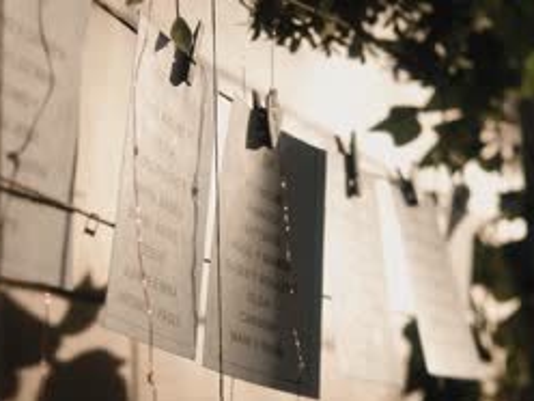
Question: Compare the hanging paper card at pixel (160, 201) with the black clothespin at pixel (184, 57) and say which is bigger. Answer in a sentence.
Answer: Going by longest dimension, the larger of the hanging paper card at pixel (160, 201) and the black clothespin at pixel (184, 57) is the hanging paper card.

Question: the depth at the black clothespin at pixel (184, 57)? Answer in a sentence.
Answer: The black clothespin at pixel (184, 57) has a depth from the camera of 0.971 m.

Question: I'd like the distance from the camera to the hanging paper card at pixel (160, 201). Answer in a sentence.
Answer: The z-distance from the camera to the hanging paper card at pixel (160, 201) is 0.937 m.

